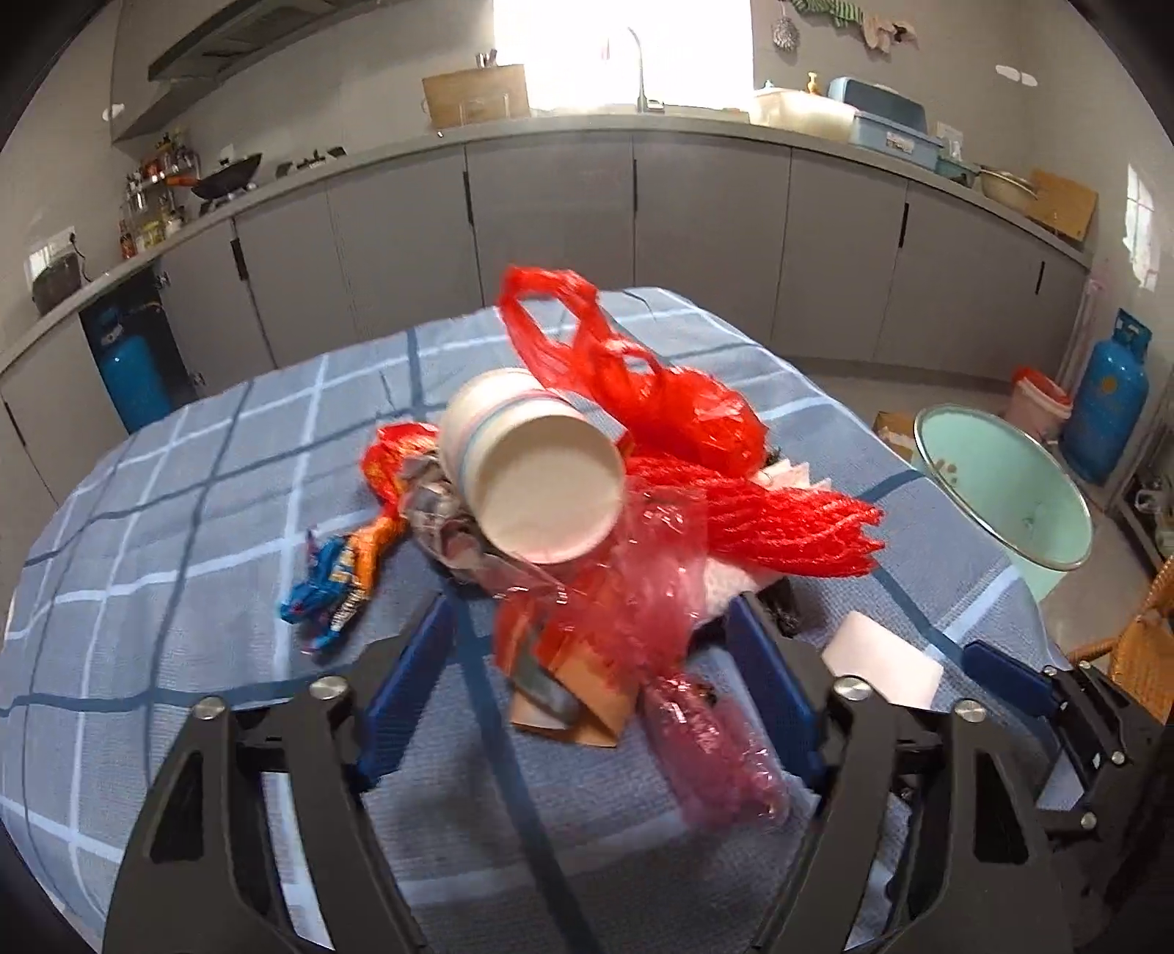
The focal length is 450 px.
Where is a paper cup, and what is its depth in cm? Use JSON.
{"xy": [536, 470], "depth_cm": 14.2}
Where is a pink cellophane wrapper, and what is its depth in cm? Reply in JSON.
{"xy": [652, 588], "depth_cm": 14.2}
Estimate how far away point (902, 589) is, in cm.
19.8
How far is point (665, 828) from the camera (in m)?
0.129
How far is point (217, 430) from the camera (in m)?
0.351
